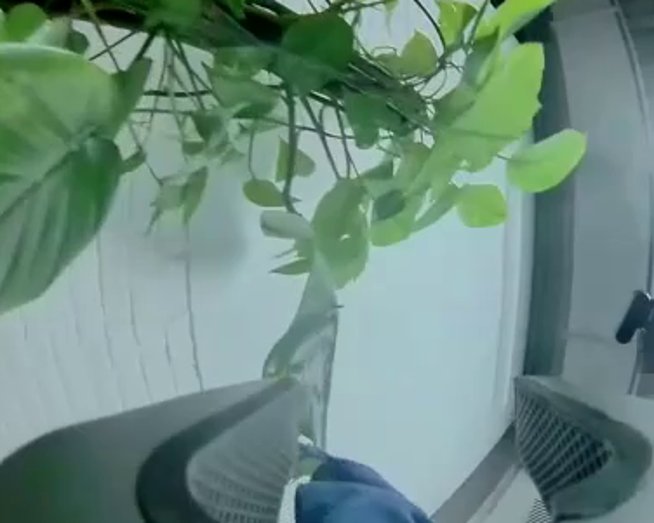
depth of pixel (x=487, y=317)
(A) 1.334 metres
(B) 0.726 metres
(A) 1.334 metres
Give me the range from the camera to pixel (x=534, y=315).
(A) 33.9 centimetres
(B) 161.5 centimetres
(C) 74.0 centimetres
(B) 161.5 centimetres
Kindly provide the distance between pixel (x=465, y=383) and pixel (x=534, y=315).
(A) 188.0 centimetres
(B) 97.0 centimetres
(B) 97.0 centimetres
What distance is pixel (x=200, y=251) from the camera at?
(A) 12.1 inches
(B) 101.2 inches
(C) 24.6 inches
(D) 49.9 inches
(C) 24.6 inches
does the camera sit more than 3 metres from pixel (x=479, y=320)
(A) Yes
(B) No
(B) No
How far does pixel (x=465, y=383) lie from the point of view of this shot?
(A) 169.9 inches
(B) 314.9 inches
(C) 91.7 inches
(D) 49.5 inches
(D) 49.5 inches
